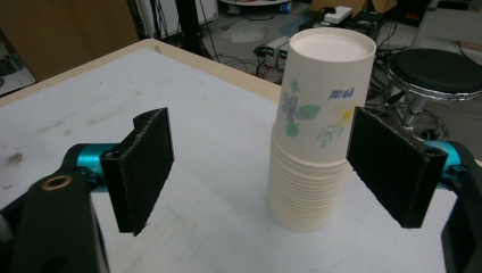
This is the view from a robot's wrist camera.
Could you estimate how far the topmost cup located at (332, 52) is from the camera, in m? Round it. 0.16 metres
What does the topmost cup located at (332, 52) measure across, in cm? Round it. 5 centimetres
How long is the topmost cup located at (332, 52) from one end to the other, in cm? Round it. 10 centimetres
